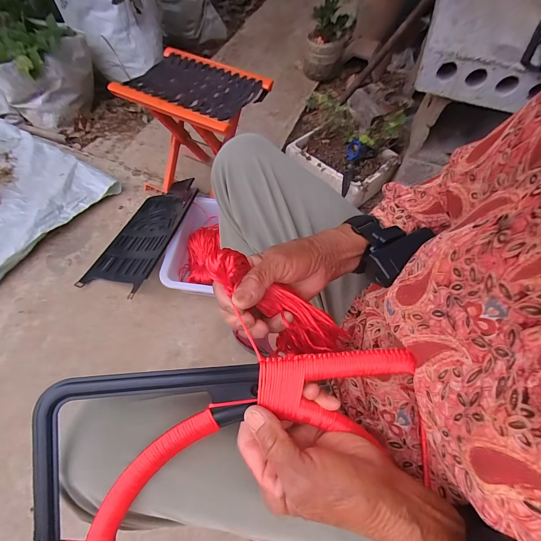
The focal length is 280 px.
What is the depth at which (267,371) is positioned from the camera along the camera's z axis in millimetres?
226

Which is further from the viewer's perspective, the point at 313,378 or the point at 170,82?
the point at 170,82

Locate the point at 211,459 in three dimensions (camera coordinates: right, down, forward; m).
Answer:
(-0.048, 0.154, 0.215)

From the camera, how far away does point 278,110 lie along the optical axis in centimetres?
127.8

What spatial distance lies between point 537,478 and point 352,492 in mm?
94

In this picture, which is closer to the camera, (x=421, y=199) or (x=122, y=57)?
(x=421, y=199)

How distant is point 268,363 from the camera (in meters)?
0.226

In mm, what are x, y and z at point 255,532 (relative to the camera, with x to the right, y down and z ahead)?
(-13, 225, 225)

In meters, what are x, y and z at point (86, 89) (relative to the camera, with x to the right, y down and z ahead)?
(-0.751, -0.721, 1.163)

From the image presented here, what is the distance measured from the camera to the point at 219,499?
21.7cm

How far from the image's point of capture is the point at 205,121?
66.6cm

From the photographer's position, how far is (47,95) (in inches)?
41.44

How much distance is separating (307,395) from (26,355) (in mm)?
735

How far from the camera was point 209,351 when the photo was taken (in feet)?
2.277

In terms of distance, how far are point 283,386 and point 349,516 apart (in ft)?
0.296

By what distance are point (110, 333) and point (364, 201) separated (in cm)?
88.5

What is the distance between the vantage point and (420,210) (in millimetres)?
318

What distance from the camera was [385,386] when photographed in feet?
0.893

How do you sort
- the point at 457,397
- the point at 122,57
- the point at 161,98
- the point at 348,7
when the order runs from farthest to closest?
the point at 348,7 > the point at 122,57 > the point at 161,98 > the point at 457,397

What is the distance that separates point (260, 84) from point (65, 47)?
83.8cm

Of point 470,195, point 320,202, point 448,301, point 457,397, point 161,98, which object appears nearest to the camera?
point 457,397

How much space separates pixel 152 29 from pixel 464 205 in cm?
157.7

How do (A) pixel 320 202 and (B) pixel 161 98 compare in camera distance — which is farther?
(B) pixel 161 98
